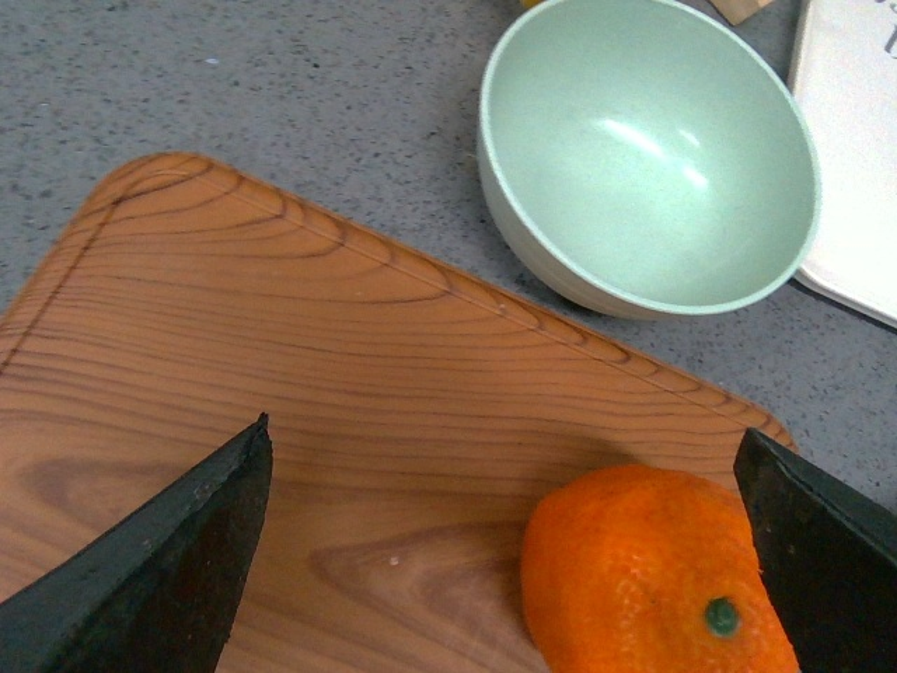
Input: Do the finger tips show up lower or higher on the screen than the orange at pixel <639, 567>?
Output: higher
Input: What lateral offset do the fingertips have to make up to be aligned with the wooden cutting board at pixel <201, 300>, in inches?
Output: left 3.9 inches
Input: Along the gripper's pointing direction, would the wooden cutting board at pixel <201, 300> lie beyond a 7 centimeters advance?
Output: yep
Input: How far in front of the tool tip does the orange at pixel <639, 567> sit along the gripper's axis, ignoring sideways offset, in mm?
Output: 12 millimeters
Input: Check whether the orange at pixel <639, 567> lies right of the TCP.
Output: yep
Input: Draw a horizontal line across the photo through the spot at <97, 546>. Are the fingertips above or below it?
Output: above
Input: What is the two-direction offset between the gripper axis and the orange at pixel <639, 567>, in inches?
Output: right 1.4 inches / down 1.9 inches
